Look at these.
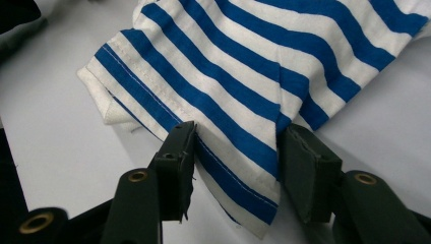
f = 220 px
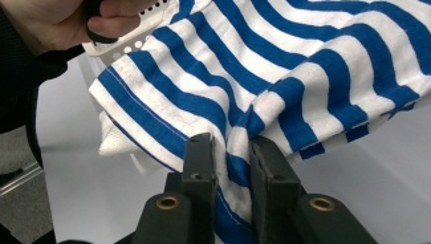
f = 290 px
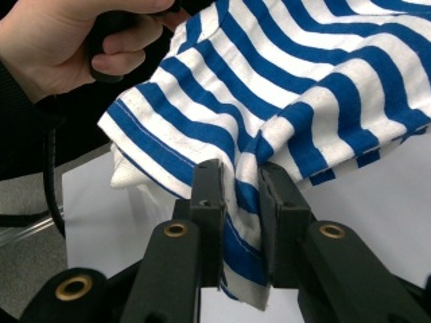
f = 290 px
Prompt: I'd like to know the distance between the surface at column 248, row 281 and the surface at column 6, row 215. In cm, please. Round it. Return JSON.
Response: {"value_cm": 142}

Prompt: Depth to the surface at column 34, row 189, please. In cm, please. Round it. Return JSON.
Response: {"value_cm": 138}

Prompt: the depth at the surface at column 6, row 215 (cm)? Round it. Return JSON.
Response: {"value_cm": 118}

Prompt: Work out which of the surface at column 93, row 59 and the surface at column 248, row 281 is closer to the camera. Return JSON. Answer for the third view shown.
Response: {"value": "surface at column 248, row 281"}

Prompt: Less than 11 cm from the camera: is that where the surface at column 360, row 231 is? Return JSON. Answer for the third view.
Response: {"value": false}

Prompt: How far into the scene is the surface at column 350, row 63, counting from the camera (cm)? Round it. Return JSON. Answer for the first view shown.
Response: {"value_cm": 10}

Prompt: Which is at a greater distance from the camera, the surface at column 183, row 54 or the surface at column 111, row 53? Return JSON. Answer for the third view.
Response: {"value": "surface at column 111, row 53"}

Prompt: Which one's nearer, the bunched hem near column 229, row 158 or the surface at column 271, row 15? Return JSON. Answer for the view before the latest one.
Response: {"value": "bunched hem near column 229, row 158"}

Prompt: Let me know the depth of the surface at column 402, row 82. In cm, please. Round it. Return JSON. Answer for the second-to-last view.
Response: {"value_cm": 10}

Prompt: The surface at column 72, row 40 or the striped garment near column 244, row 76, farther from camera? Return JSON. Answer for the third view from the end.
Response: {"value": "surface at column 72, row 40"}

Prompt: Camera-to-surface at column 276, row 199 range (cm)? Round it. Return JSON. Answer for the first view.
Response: {"value_cm": 8}

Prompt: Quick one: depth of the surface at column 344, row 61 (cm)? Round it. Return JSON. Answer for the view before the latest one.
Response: {"value_cm": 10}

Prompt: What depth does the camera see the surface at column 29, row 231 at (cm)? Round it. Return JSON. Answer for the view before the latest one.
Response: {"value_cm": 106}

